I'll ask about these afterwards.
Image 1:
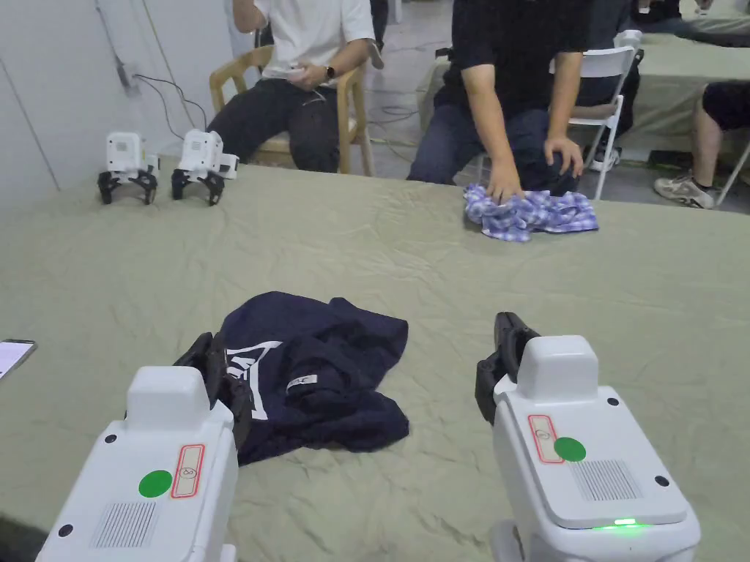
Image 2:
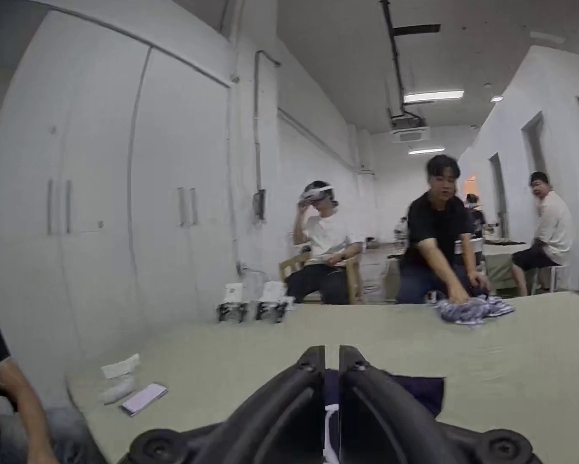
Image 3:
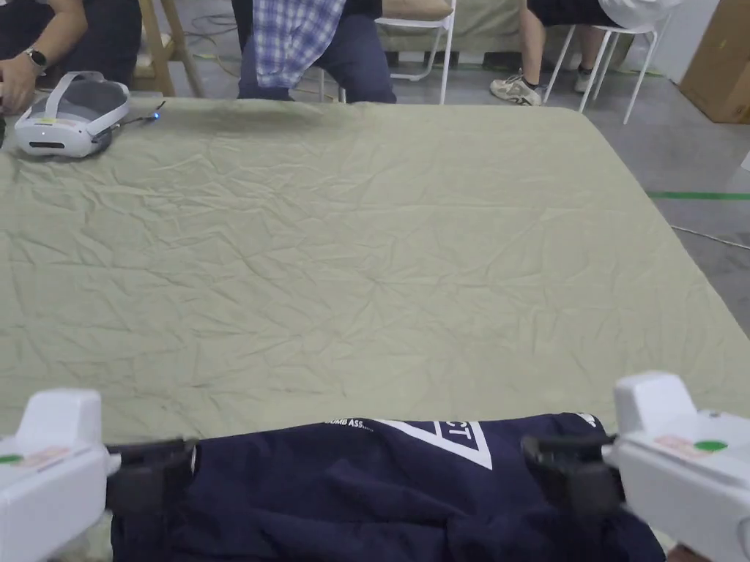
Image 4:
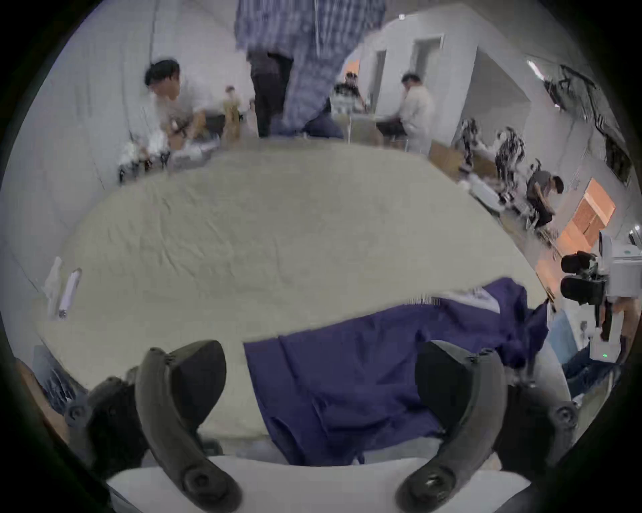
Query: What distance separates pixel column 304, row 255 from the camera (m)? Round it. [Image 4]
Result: Somewhere near 0.4m.
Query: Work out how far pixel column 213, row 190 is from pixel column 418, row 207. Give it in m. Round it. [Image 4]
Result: Estimated: 0.6m.
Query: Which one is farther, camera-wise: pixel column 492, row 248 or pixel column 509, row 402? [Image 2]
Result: Pixel column 492, row 248, it's more distant.
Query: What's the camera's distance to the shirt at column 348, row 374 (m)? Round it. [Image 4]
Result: Around 0.2m.
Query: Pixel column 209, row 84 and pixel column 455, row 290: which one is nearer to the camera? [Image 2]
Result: Pixel column 455, row 290 is closer to the camera.
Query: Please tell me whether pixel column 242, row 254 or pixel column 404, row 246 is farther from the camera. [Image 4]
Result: It's pixel column 404, row 246.
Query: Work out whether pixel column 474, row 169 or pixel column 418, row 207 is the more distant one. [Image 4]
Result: It's pixel column 474, row 169.
